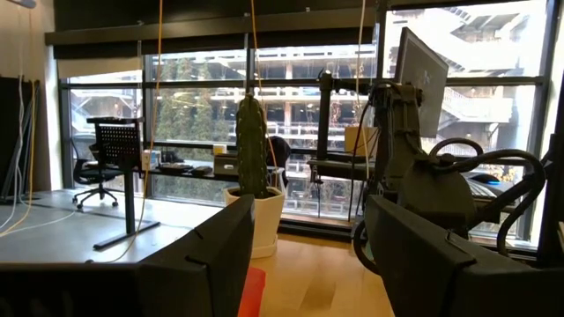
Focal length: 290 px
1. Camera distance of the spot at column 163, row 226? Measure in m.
3.061 meters
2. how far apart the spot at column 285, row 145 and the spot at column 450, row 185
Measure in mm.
2719 millimeters
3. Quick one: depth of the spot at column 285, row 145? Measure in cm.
298.6 centimeters
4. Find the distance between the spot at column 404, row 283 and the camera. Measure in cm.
7.8 centimeters
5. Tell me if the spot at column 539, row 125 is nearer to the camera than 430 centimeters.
Yes
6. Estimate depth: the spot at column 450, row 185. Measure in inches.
10.9 inches
